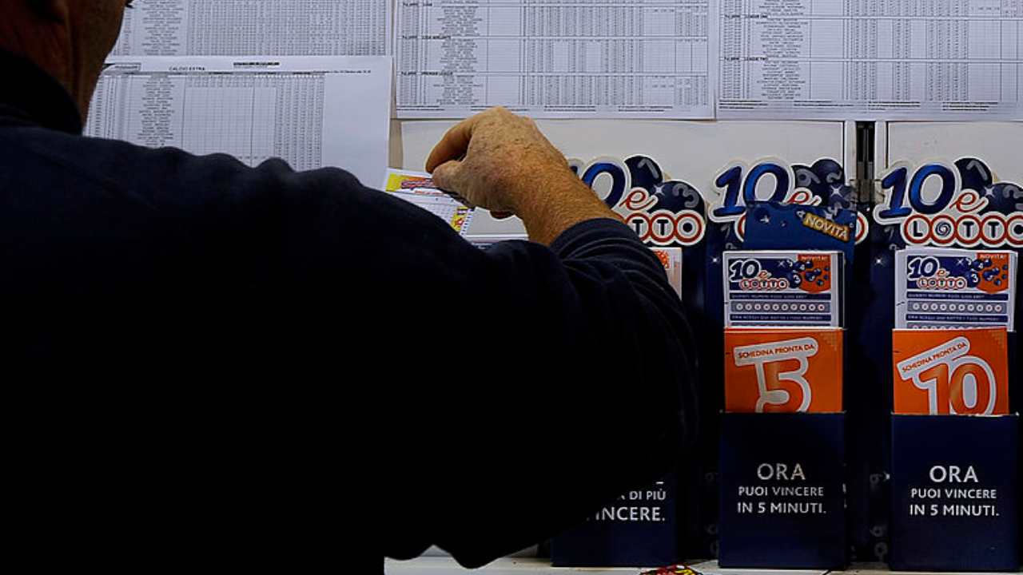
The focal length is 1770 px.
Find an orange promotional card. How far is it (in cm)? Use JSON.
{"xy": [950, 371], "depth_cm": 125.9}
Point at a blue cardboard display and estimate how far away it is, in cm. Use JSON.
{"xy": [954, 492], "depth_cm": 125.5}
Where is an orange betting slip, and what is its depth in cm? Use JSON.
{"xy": [782, 370], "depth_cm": 126.6}
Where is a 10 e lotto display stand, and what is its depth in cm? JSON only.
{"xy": [782, 397], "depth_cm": 126.5}
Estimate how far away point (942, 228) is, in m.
1.313
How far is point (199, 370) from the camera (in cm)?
86.4
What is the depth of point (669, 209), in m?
1.334
